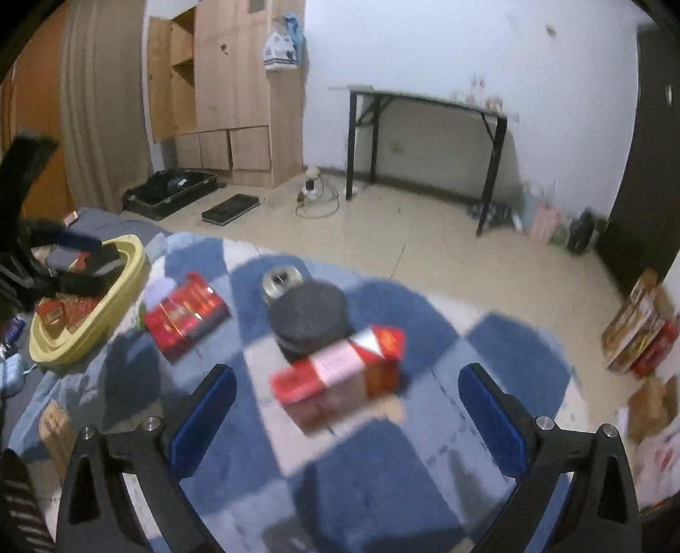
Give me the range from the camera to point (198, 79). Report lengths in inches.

The range from the camera to point (198, 79) is 59.0 inches.

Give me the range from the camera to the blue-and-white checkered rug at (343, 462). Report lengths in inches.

The range from the camera to the blue-and-white checkered rug at (343, 462) is 7.3 inches.

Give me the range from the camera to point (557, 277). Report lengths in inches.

The range from the camera to point (557, 277) is 45.1 inches.

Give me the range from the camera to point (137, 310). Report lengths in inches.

The range from the camera to point (137, 310) is 12.7 inches.

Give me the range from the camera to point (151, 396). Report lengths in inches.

The range from the camera to point (151, 396) is 9.1 inches.

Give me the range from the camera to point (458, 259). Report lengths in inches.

The range from the camera to point (458, 259) is 48.4 inches.

